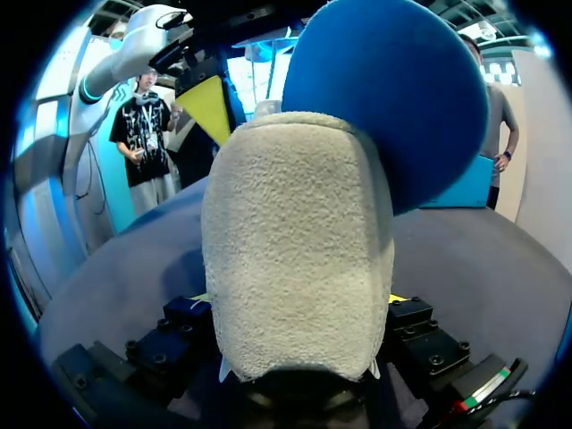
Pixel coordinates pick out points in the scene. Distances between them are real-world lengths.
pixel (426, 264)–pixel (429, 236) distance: 3 inches
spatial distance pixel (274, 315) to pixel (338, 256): 1 inch
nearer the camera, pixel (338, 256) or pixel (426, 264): pixel (338, 256)
